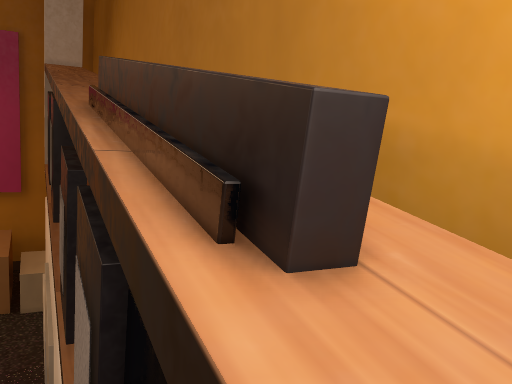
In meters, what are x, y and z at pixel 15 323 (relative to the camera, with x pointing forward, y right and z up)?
(3.475, -1.885, -1.031)

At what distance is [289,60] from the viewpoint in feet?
3.042

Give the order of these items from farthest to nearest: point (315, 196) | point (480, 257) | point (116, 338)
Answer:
point (116, 338) > point (480, 257) > point (315, 196)

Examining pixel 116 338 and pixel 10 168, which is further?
pixel 10 168

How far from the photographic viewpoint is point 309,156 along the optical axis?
8.93 inches

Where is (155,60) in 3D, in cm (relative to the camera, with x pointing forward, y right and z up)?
(195.9, -44.4, 58.1)

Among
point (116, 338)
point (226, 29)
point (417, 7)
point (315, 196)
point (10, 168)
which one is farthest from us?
point (10, 168)

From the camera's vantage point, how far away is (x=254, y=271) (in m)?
0.240

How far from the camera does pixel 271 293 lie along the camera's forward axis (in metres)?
0.218

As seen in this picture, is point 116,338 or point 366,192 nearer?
point 366,192

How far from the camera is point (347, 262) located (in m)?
0.260

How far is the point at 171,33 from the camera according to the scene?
1.726 meters

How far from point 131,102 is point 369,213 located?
0.398m

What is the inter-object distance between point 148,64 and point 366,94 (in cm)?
36.8

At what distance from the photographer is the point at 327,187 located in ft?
0.779

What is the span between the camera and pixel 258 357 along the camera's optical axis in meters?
0.168

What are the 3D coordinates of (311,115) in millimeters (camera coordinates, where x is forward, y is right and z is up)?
(221, 28, 38)

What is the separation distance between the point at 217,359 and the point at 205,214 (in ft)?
0.445

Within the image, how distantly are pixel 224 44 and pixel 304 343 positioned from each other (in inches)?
46.09

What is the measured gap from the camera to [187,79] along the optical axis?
1.299ft

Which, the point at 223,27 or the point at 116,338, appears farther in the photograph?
the point at 223,27

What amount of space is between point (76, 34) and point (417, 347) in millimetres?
3329

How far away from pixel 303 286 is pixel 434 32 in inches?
19.44
